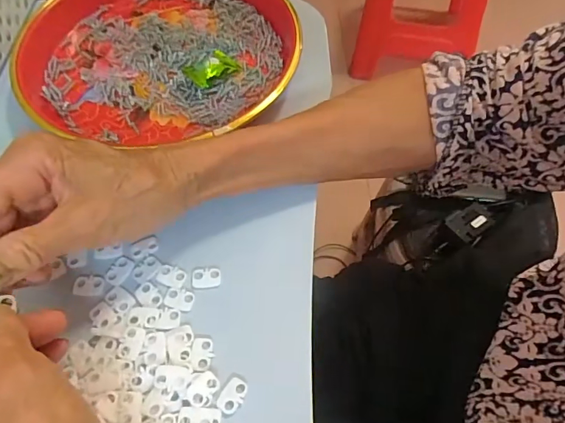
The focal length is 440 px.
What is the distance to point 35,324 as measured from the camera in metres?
0.219

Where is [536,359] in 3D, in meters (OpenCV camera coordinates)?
(0.185, 0.108, 0.319)

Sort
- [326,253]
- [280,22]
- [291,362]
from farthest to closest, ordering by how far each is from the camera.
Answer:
1. [326,253]
2. [280,22]
3. [291,362]

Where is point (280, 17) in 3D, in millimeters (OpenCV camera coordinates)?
(-2, -168, 386)

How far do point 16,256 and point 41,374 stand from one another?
6.5cm

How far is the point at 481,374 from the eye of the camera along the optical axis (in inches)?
12.94

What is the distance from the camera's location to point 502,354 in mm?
332

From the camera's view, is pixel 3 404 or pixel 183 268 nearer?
pixel 3 404

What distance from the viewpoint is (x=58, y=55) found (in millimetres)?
380

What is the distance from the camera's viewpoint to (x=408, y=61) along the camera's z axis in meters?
1.445

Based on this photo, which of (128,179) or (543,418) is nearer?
(128,179)

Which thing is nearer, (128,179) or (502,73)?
(128,179)

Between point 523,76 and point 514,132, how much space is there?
3.4 cm

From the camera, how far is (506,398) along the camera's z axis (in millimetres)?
310

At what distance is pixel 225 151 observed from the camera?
10.27 inches

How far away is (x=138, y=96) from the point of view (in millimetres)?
353

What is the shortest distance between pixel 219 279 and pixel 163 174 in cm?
7.6

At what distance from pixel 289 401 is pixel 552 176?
0.224 meters

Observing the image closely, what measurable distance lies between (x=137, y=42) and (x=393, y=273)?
321 millimetres

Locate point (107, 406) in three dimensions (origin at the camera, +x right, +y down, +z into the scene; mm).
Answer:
(-92, 103, 232)

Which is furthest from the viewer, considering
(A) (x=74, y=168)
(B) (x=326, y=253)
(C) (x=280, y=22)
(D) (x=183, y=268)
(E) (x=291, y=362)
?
(B) (x=326, y=253)

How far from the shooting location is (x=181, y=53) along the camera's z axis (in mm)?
371

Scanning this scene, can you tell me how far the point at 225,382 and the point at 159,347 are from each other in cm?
4.2
